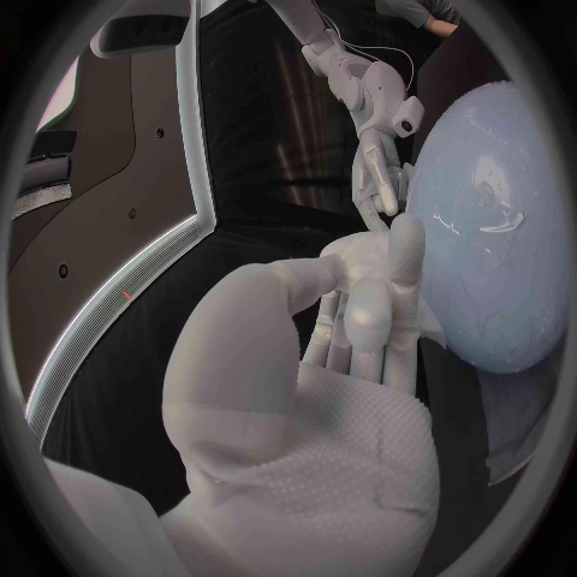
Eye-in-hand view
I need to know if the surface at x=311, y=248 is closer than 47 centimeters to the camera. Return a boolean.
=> false
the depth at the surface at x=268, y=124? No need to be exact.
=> 90 centimeters
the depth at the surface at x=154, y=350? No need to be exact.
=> 71 centimeters
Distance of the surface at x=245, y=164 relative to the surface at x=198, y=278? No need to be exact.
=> 79 centimeters
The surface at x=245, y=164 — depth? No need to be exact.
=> 112 centimeters
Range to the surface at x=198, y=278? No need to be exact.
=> 108 centimeters
